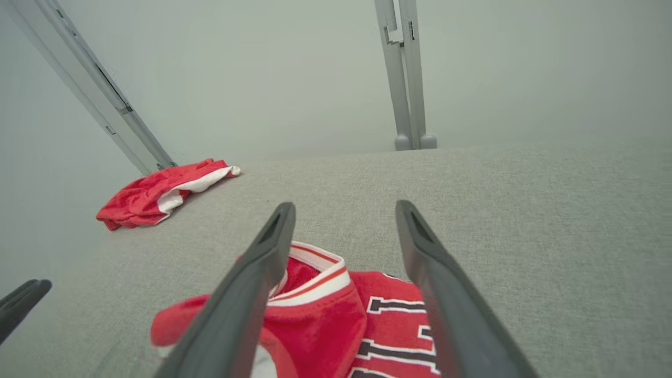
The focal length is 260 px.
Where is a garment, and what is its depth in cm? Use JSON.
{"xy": [143, 203], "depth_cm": 45.3}
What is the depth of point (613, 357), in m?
0.151
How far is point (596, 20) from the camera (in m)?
0.425
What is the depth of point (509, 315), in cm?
18.6
